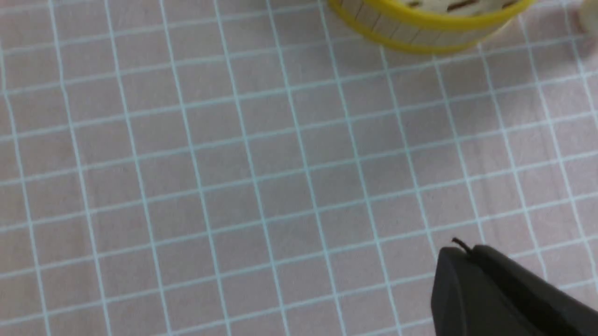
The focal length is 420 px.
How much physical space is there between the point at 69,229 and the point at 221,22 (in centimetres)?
22.7

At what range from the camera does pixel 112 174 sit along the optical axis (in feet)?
1.204

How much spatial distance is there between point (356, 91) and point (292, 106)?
0.062 meters

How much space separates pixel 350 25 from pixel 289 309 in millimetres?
265

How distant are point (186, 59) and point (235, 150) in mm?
95

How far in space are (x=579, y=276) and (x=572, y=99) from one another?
0.166m

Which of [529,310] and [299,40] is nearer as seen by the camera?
[529,310]

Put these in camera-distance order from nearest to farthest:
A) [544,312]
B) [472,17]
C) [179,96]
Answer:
[544,312], [472,17], [179,96]

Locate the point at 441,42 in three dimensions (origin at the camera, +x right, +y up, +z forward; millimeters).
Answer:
(124, 117, 377)

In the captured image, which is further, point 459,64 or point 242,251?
point 459,64

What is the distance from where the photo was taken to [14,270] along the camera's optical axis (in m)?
0.352

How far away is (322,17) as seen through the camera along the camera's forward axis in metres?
0.400

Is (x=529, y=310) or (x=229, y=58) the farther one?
(x=229, y=58)

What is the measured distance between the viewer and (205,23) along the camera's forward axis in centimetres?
39.1

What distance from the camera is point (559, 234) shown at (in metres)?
0.389

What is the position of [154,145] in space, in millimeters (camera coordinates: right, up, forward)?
(-130, 25, 373)

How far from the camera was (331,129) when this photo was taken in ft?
1.267

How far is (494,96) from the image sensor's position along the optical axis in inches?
15.81

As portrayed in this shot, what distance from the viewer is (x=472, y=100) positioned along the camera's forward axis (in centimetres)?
39.9

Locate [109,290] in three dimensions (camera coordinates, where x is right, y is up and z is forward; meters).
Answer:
(-0.161, -0.098, 0.355)

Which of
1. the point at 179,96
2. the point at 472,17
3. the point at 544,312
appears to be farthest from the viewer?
the point at 179,96

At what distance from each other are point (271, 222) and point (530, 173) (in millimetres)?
244

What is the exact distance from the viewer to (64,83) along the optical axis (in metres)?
0.374
